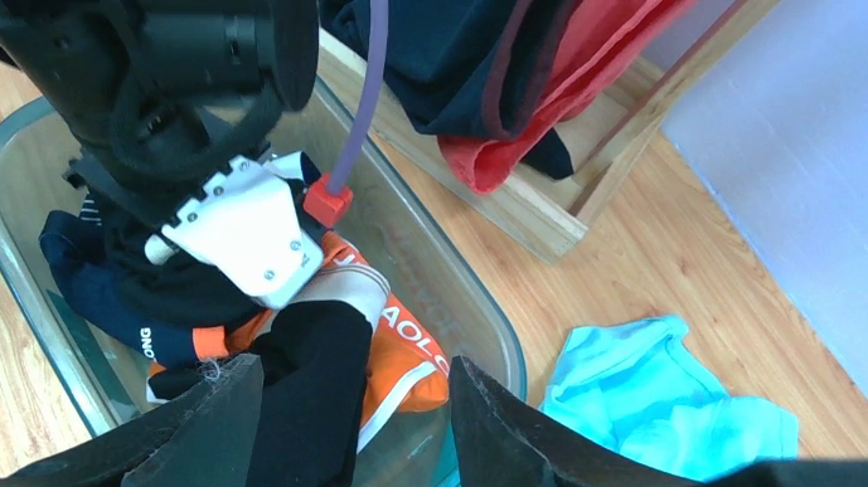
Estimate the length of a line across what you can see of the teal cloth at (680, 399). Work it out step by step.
Real size ≈ 19.4 cm
Endpoints: (564, 347), (796, 452)
Size in the image = √((796 - 564)² + (452 - 347)²) = 255 px
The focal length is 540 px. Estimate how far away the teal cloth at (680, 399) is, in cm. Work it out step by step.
Depth = focal length · real size / size in the image = 540 · 19.4 / 255 = 41.1 cm
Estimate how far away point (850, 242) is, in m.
0.471
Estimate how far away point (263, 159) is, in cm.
30.8
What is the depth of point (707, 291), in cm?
51.6
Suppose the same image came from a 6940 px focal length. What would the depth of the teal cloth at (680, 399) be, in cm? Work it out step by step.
Depth = focal length · real size / size in the image = 6940 · 19.4 / 255 = 528.0 cm
